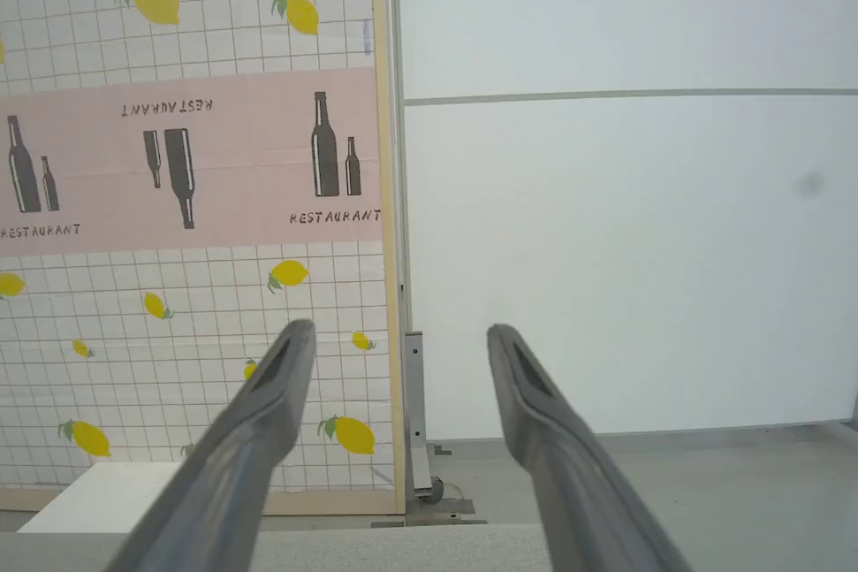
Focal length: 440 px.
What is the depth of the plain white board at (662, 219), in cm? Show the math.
Actual size ≈ 68.6 cm
Edge pixels: (658, 98), (671, 429)
Size in pixels = √((671 − 658)² + (429 − 98)²) = 331 px
Depth = focal length × actual size / size in pixels = 440 × 68.6 / 331 = 91.2 cm
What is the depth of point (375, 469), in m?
0.833
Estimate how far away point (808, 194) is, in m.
0.827
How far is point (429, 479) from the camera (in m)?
0.870
